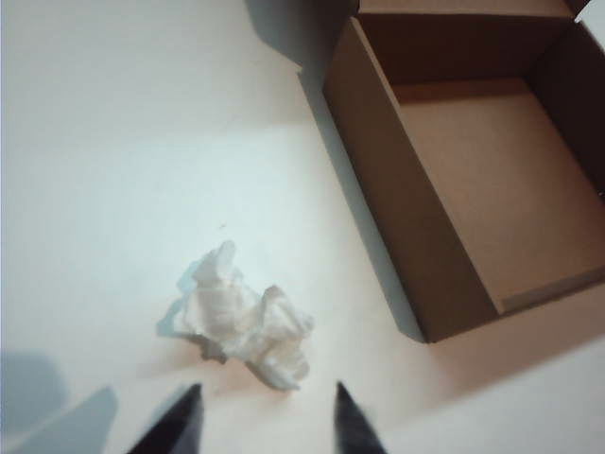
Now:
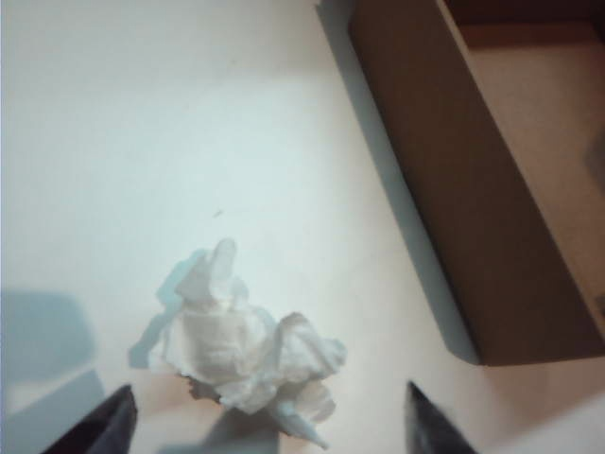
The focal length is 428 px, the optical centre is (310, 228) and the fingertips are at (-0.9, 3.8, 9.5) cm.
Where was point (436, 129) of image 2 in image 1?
[384, 163]
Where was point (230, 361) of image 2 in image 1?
[230, 321]
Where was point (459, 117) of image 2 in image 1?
[397, 154]
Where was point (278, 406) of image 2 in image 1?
[265, 360]
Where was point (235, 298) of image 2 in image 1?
[234, 278]
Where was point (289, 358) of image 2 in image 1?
[271, 320]
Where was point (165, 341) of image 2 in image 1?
[185, 309]
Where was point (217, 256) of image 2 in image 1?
[222, 251]
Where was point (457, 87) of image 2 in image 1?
[393, 133]
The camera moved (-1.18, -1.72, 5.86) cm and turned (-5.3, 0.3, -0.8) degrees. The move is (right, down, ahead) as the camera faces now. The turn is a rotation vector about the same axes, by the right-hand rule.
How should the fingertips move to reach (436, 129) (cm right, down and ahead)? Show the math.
In image 1: (384, 163)
Lens distortion: small
Corrected for the turn = (384, 163) rotated by (5.3, -0.3, 0.8) degrees = (384, 123)
Disparity in x = 384 − 436 = -52 px
Pixels from centre = 384 − 310 = 74 px
Depth = (focal length × move right − pixels from centre × move ahead) / disparity = (428 × (-1.18) − 74 × 5.86) / (-52) = (-505.04 − 433.64) / (-52) = -938.68 / (-52) = 18.1 cm
Right of the camera = (x − centre x) × depth / focal length = (436 − 310) × 18.1 / 428 = 5.3 cm
Down from the camera = (y − centre y) × depth / focal length = (129 − 228) × 18.1 / 428 = -4.2 cm
From the fingertips = (right, down, depth) − fingertips = (5.3, -4.2, 18.1) − (-0.9, 3.8, 9.5) = (6.2, -8.0, 8.6) cm
Would closing now pinch that exact spot? no
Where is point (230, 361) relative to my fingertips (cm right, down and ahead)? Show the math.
In image 1: (230, 321)
Lens distortion: small
Corrected for the turn = (230, 321) rotated by (5.3, -0.3, 0.8) degrees = (228, 279)
Disparity in y = 279 − 361 = -82 px
Pixels from centre = 279 − 228 = 51 px
Depth = (focal length × move down − pixels from centre × move ahead) / disparity = (428 × (-1.72) − 51 × 5.86) / (-82) = (-736.16 − 298.86) / (-82) = -1035.02 / (-82) = 12.6 cm
Right of the camera = (x − centre x) × depth / focal length = (230 − 310) × 12.6 / 428 = -2.4 cm
Down from the camera = (y − centre y) × depth / focal length = (361 − 228) × 12.6 / 428 = 3.9 cm
From the fingertips = (right, down, depth) − fingertips = (-2.4, 3.9, 12.6) − (-0.9, 3.8, 9.5) = (-1.5, 0.1, 3.1) cm
Would closing now pinch that exact spot? no
